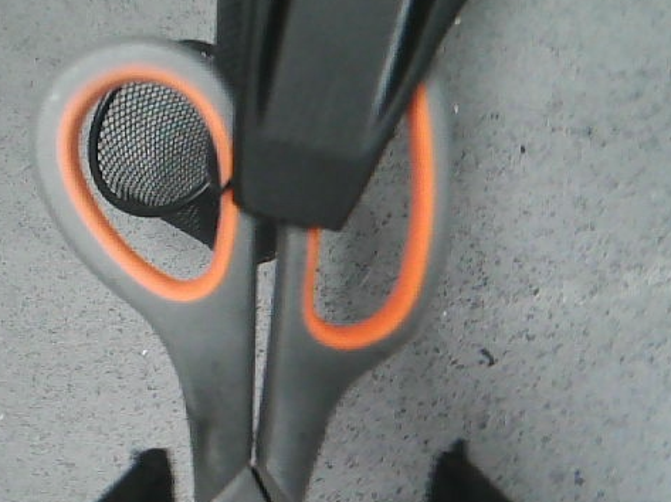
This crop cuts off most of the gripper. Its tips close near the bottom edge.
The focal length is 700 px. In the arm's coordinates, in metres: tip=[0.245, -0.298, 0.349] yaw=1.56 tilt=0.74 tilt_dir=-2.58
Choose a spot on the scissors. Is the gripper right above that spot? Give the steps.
Scissors: pixel (219, 402)
Going straight down, the gripper lands at: (506, 491)
Gap right in the picture: about -0.020 m
Gap up in the picture: about 0.017 m
Picture right, in the arm's axes = (cos(yaw), sin(yaw)) = (cos(1.56), sin(1.56)) = (0.011, 1.000)
Picture up, in the arm's axes = (-sin(yaw), cos(yaw)) = (-1.000, 0.011)
Move = gap right * picture right + gap up * picture up = -0.020 * (0.011, 1.000) + 0.017 * (-1.000, 0.011) = (-0.017, -0.020) m
Target = tip + move = (0.245, -0.298) + (-0.017, -0.020) = (0.228, -0.318) m
Distance to move = sqrt((-0.017)^2 + (-0.020)^2) = 0.026 m
Lined up (within 0.02 m)? 0.026 >= 0.02, so no
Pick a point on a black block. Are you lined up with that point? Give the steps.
Black block: pixel (325, 104)
Going straight down, the gripper lands at: (506, 491)
Gap right in the picture: about 0.010 m (measured in the arm's xy plane; from this camera angle, the point appears left of the landing spot)
Gap up in the picture: about 0.062 m
Picture right, in the arm's axes = (cos(yaw), sin(yaw)) = (cos(1.56), sin(1.56)) = (0.011, 1.000)
Picture up, in the arm's axes = (-sin(yaw), cos(yaw)) = (-1.000, 0.011)
Move = gap right * picture right + gap up * picture up = 0.010 * (0.011, 1.000) + 0.062 * (-1.000, 0.011) = (-0.062, 0.011) m
Target = tip + move = (0.245, -0.298) + (-0.062, 0.011) = (0.183, -0.287) m
Distance to move = sqrt((-0.062)^2 + 0.011^2) = 0.063 m
Lined up (within 0.02 m)? 0.063 >= 0.02, so no
